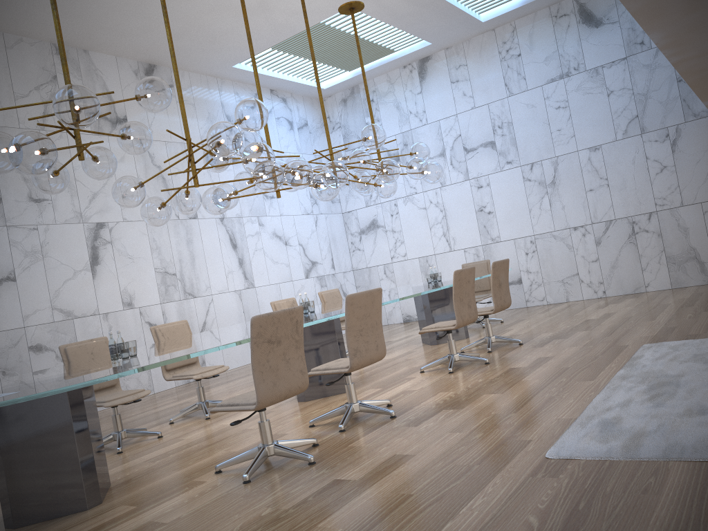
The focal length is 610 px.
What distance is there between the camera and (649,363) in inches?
189

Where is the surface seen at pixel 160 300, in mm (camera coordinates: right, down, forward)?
(-2861, 517, 9077)

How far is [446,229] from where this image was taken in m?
11.8

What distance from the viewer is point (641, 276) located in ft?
32.5

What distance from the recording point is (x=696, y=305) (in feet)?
24.6

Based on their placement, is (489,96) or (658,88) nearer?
(658,88)

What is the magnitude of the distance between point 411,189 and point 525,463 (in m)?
9.35

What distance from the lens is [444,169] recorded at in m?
11.7

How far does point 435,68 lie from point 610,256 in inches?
186

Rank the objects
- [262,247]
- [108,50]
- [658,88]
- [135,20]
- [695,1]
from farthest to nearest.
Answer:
1. [262,247]
2. [658,88]
3. [108,50]
4. [135,20]
5. [695,1]

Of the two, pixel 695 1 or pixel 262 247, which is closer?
pixel 695 1

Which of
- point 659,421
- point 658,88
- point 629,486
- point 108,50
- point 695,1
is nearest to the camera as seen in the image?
point 629,486

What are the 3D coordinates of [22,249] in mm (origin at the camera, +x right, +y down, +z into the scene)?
(-4090, -200, 7565)

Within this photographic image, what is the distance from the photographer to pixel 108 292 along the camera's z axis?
8404 mm

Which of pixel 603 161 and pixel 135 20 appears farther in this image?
pixel 603 161

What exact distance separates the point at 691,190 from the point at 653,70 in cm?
197

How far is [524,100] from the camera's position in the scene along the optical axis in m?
10.7

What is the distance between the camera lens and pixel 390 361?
7.63 m

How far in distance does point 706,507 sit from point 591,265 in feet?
27.8

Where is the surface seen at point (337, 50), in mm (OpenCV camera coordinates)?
(-299, -3794, 10835)

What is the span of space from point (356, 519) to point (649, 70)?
918cm

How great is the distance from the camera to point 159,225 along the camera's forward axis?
5719 millimetres

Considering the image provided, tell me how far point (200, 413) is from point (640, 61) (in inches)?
330
